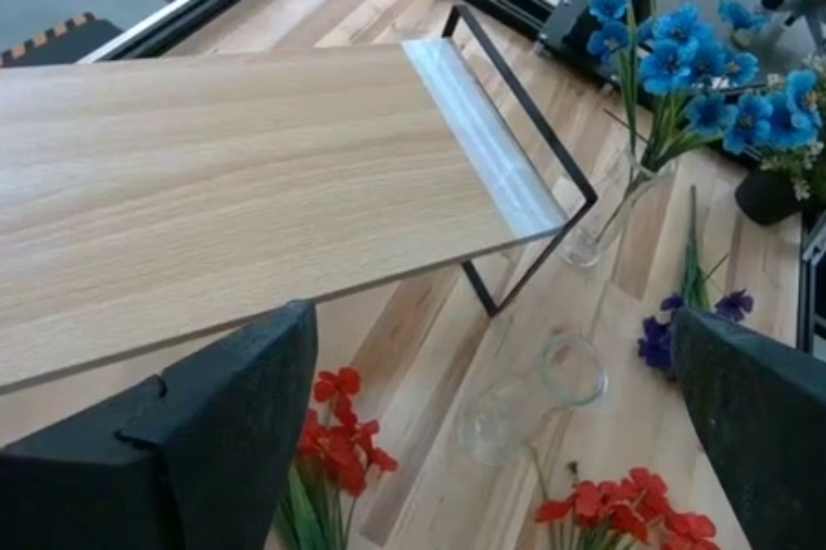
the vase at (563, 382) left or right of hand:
right
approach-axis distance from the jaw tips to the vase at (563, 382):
8.9 in
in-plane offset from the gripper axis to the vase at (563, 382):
right by 2.4 in, then down by 6.4 in
